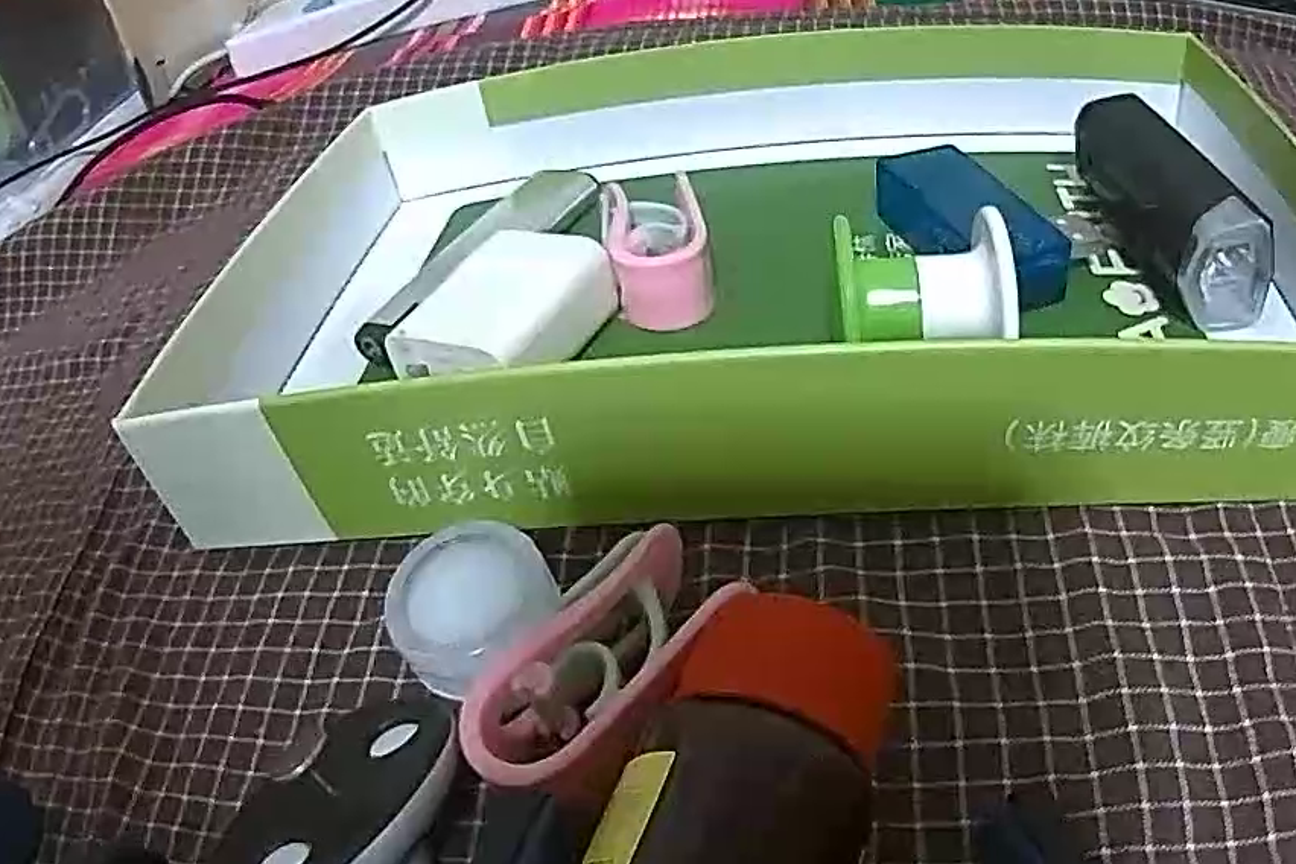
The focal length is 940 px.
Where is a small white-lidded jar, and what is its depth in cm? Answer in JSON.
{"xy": [470, 607], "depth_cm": 13.6}
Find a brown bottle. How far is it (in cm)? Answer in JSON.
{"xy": [733, 832], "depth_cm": 9.7}
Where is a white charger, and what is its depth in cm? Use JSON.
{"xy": [513, 308], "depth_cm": 17.2}
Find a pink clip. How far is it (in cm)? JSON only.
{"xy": [574, 665], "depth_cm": 13.2}
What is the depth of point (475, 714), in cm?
12.6
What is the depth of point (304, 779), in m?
0.120
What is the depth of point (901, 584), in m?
0.148
